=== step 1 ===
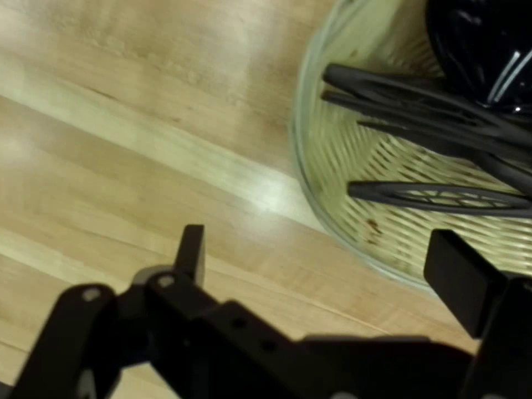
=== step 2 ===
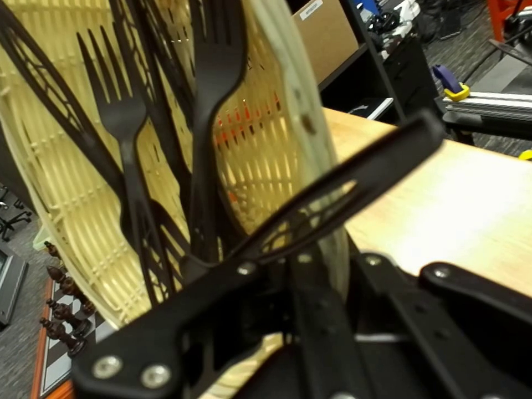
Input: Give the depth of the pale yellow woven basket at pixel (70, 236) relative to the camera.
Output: Approx. 0.210 m.
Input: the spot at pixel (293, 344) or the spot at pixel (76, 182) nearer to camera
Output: The spot at pixel (293, 344).
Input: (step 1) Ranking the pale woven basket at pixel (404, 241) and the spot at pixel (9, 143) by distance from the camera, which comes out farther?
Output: The spot at pixel (9, 143).
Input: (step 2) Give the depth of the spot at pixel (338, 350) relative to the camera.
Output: Approx. 0.081 m.
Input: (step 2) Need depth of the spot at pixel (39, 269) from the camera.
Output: Approx. 3.445 m.
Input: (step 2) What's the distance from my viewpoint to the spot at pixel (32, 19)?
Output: Approx. 0.192 m.
